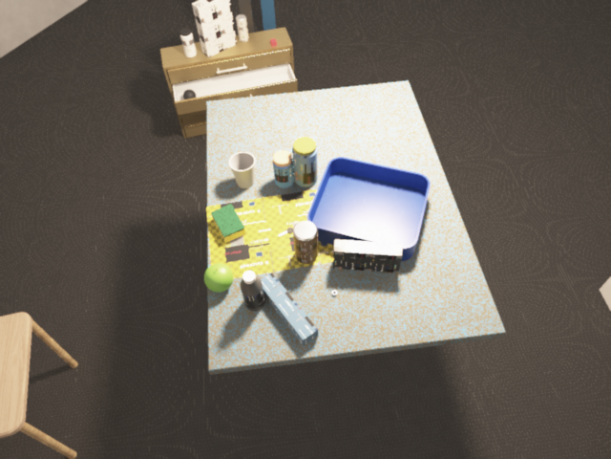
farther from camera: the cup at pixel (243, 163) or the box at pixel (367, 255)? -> Farther: the cup
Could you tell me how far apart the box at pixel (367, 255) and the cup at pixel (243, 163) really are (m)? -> Somewhere around 0.51 m.
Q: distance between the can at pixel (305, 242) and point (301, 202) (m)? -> 0.25 m or so.
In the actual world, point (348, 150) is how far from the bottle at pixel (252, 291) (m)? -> 0.65 m
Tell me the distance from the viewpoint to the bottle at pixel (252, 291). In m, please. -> I'd estimate 1.25 m.
